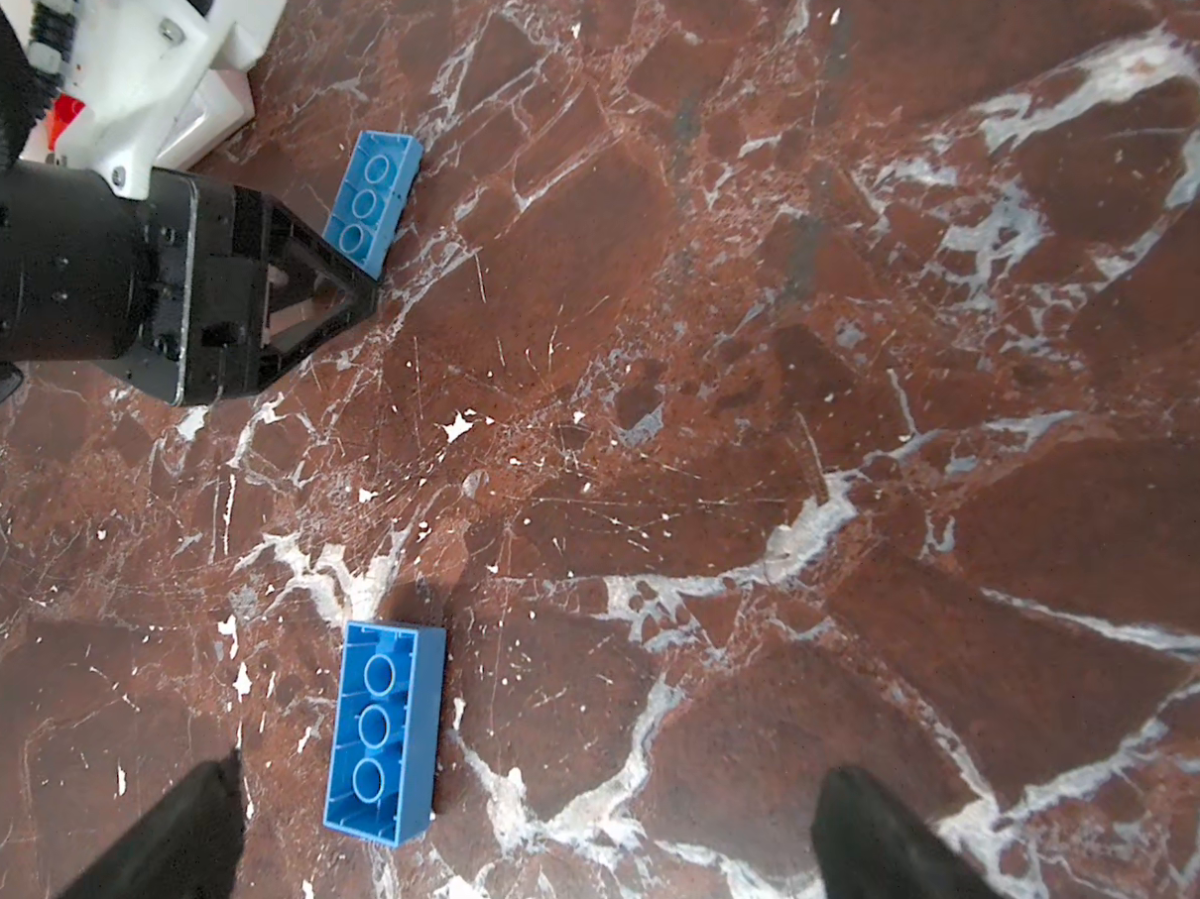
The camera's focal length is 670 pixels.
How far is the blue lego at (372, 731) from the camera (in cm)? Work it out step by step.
Physical size ≈ 3.7 cm
Endpoints: (335, 727), (435, 739)
Size in the image = sqrt((435 - 335)^2 + (739 - 727)^2) = 101 px
Depth = focal length * physical size / size in the image = 670 * 3.7 / 101 = 24.5 cm
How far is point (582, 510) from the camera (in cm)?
23.9
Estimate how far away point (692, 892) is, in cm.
19.9
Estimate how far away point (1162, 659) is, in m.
0.166
